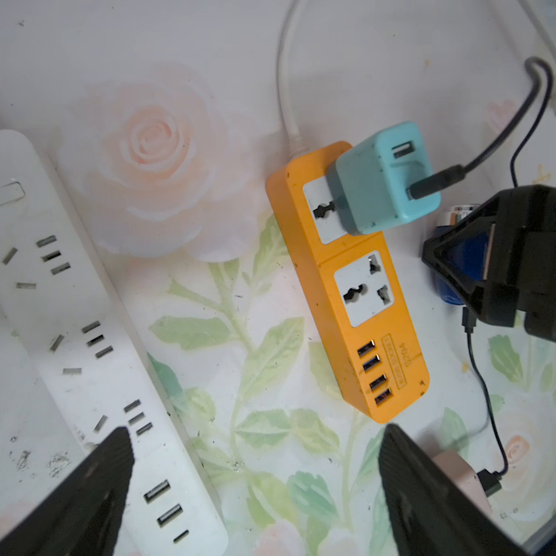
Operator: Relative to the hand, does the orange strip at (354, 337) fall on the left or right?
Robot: Right
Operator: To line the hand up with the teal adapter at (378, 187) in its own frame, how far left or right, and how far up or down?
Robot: Right by 0.055 m, up by 0.054 m
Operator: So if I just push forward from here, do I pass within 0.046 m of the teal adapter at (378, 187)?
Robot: No
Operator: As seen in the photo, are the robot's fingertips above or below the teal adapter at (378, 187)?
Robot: Below
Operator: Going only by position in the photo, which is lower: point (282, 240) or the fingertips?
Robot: The fingertips
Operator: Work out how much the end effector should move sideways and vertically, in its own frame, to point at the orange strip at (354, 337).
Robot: Right by 0.056 m, down by 0.029 m
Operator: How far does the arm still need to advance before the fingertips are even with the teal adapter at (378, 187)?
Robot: Approx. 0.083 m
